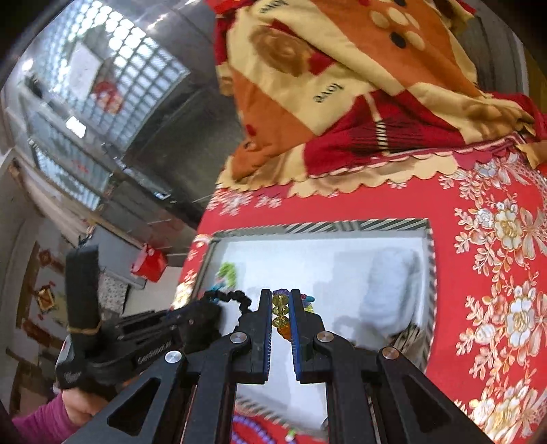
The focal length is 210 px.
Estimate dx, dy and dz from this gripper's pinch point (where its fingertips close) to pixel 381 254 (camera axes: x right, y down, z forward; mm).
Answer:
(104, -24, 63)

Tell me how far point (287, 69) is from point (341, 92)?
0.109m

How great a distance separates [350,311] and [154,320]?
0.706 ft

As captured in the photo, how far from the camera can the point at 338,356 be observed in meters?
0.067

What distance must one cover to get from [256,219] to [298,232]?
0.405 ft

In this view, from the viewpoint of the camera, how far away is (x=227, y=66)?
34.9 centimetres

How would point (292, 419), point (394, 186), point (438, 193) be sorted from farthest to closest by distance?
point (394, 186), point (438, 193), point (292, 419)

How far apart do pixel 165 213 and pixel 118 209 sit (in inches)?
33.06

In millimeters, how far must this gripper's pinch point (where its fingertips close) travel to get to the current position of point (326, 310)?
119

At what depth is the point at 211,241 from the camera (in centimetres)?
35.7

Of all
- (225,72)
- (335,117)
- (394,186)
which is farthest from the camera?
(225,72)

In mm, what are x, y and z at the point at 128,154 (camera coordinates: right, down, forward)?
(-751, -447, 813)

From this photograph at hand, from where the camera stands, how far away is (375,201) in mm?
258

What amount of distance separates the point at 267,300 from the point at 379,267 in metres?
0.124

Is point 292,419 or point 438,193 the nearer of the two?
point 292,419

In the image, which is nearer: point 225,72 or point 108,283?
point 225,72

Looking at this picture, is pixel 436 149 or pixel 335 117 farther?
pixel 335 117

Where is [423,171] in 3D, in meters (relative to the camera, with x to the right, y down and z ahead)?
(0.205, -0.098, 0.228)

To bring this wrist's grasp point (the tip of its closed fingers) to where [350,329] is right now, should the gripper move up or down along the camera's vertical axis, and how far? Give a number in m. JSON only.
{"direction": "down", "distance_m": 0.056}

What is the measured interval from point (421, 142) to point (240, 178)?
37.5cm

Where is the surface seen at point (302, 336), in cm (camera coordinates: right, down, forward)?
(1.1, 3.9, 8.2)

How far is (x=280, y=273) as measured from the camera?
0.938 ft

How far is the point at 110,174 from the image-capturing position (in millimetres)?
828

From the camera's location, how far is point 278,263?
295 millimetres

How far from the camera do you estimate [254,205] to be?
1.318ft

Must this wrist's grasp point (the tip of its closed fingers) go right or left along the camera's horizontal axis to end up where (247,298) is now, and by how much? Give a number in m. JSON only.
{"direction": "left", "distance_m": 0.030}

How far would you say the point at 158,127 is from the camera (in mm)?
648
